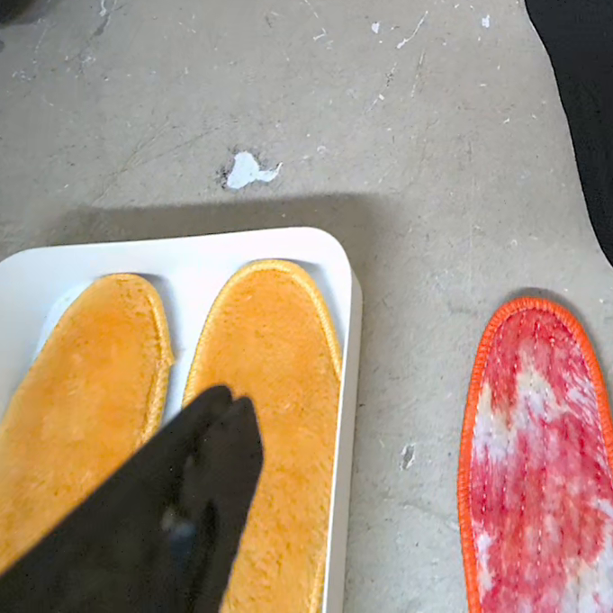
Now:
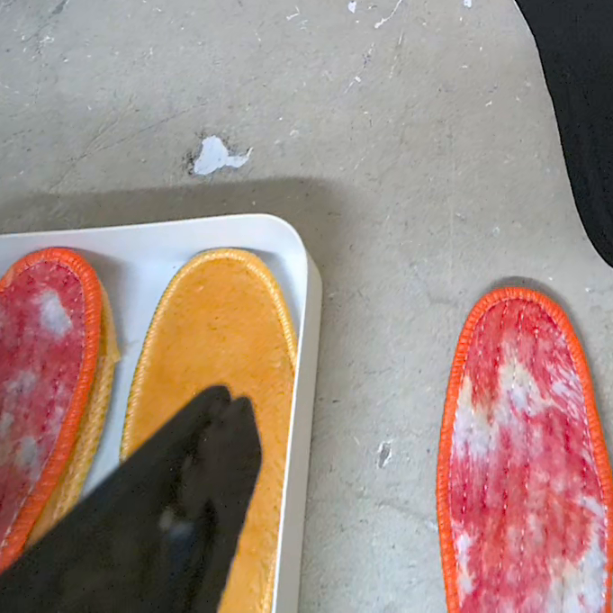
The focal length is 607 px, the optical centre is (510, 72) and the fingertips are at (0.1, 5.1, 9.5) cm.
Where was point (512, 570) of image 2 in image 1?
[530, 568]
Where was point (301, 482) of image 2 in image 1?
[346, 483]
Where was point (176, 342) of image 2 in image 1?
[226, 348]
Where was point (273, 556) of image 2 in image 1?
[321, 553]
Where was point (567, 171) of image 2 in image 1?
[581, 186]
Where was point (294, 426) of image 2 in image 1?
[341, 430]
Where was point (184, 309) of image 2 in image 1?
[234, 317]
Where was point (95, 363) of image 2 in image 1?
[154, 367]
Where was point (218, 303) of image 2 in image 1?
[265, 312]
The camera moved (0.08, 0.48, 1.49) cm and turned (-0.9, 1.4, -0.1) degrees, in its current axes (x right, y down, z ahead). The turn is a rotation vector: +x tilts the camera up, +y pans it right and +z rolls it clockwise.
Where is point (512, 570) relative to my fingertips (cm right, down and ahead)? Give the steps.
In image 1: (530, 568)
Lens distortion: small
Without the rotation = (530, 568) rotated by (0.9, -1.4, 0.1) degrees = (514, 552)
Disparity in y = 552 − 570 = -18 px
Pixels from centre = 552 − 72 = 480 px
Depth = (focal length × move down − pixels from centre × move ahead) ÷ disparity = (607 × 0.48 − 480 × 1.49) ÷ (-18) = (291.36 − 715.2) ÷ (-18) = -423.84 ÷ (-18) = 23.5 cm
Right of the camera ≈ 0.1 cm
Down from the camera ≈ 18.0 cm
Offset = (right, down, depth) − fingertips = (0.1, 18.0, 23.5) − (0.1, 5.1, 9.5) = (0.0, 12.9, 14.0) cm
If I closed now, would that point be between the fingertips? no
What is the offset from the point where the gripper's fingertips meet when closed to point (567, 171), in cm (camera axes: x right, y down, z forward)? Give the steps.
In image 1: (581, 186)
Lens distortion: small
Without the rotation = (581, 186) rotated by (0.9, -1.4, 0.1) degrees = (566, 176)
Disparity in y = 176 − 171 = 5 px, too small to triangulate
Depth by eye ≈ 31.4 cm
Right of the camera ≈ 3.0 cm
Down from the camera ≈ 4.8 cm
Offset = (right, down, depth) − fingertips = (3.0, 4.8, 31.4) − (0.1, 5.1, 9.5) = (2.9, -0.3, 21.9) cm
If I closed now, would that point be between the fingertips? no
